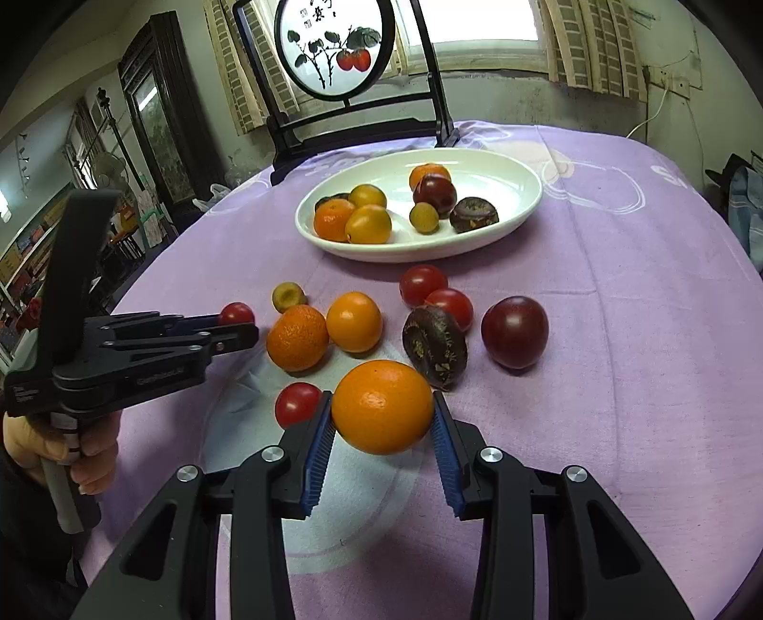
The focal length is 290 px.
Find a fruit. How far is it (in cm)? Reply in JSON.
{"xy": [382, 403], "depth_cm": 9.7}
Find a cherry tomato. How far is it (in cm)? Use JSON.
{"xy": [298, 399], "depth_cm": 15.0}
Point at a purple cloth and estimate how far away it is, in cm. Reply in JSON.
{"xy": [621, 416], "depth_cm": 11.5}
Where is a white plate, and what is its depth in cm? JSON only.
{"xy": [494, 177], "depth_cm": 29.6}
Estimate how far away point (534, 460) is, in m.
0.119
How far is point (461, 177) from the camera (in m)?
0.318
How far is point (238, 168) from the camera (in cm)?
135.5
